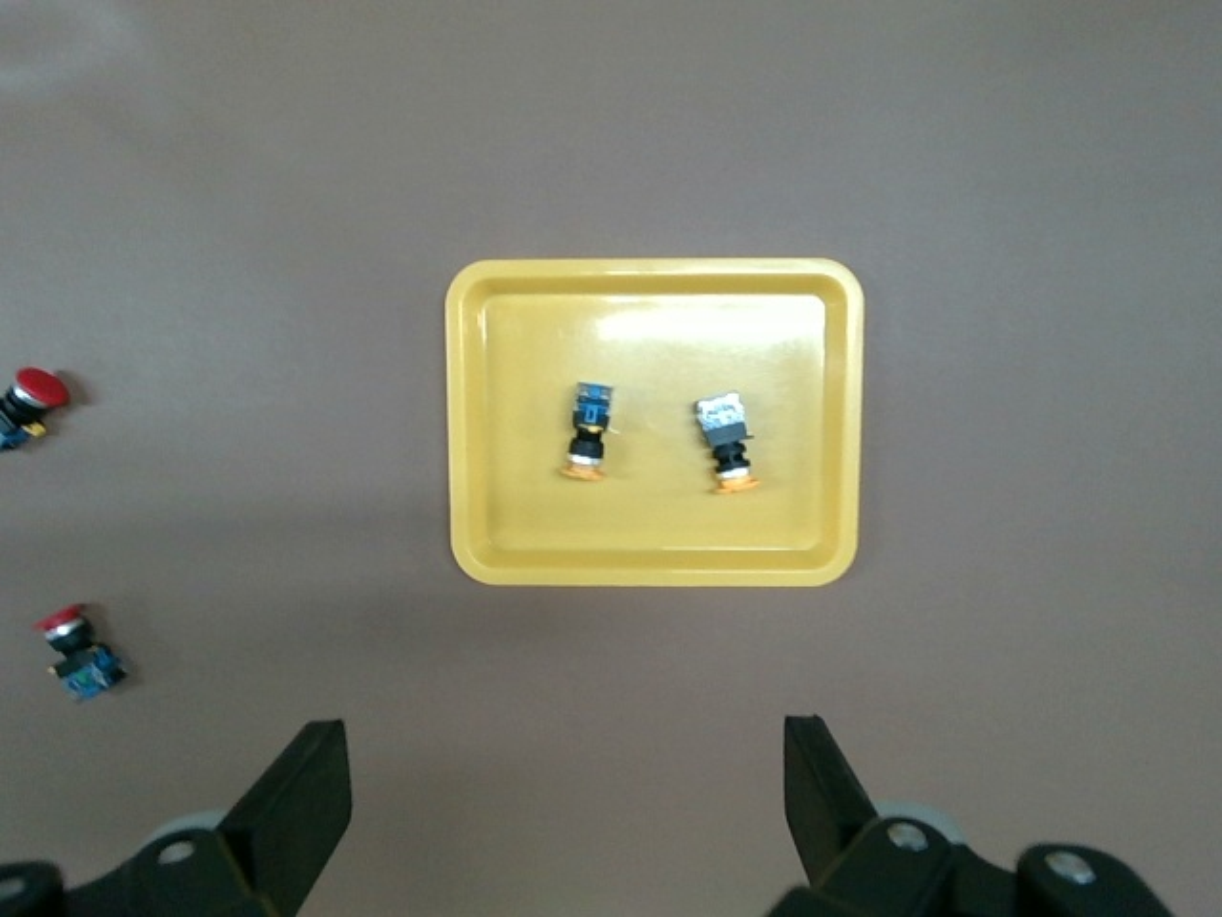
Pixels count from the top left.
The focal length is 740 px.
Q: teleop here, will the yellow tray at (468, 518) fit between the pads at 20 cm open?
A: No.
